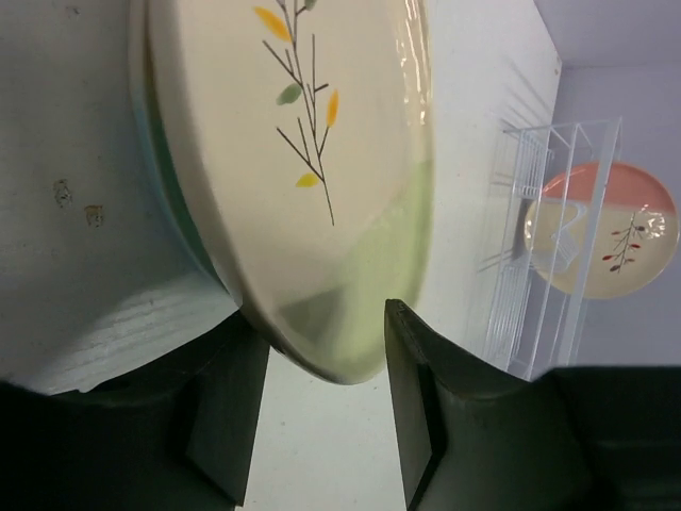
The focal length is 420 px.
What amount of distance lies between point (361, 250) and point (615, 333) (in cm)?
78.4

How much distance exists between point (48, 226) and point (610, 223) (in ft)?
2.223

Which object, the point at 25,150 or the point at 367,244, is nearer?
the point at 25,150

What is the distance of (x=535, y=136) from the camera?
0.638 m

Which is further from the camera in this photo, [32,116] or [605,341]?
[605,341]

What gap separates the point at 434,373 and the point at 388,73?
0.186m

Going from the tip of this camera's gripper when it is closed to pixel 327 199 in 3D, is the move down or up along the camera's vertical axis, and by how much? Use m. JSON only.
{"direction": "up", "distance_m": 0.042}

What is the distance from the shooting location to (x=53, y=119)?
112mm

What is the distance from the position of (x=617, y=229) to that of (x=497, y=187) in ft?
0.755

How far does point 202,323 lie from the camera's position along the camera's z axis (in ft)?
0.558

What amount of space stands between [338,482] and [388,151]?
0.239 meters

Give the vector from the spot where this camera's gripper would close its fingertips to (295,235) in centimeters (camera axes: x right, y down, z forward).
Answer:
(-1.2, -2.6, 0.6)

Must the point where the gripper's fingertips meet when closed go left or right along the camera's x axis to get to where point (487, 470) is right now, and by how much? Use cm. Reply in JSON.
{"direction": "right", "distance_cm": 2.5}

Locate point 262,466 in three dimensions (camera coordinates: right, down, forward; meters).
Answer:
(-0.044, 0.111, 0.224)

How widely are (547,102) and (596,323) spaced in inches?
16.80

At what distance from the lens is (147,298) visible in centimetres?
14.7

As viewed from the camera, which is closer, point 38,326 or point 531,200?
point 38,326

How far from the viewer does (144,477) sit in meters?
0.062

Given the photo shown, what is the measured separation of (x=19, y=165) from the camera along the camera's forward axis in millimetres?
108

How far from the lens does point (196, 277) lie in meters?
0.163

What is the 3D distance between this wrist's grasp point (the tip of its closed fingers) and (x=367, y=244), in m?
0.066

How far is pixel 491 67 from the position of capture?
40.8 centimetres

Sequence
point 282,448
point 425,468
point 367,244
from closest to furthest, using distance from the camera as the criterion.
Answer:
point 425,468
point 367,244
point 282,448

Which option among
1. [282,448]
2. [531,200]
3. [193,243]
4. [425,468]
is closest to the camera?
[425,468]

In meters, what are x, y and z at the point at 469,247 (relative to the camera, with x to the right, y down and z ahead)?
(0.141, -0.015, 0.463)

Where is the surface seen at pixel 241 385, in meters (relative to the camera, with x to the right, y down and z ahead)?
(-0.027, 0.032, 0.107)

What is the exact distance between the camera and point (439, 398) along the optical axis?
67 millimetres
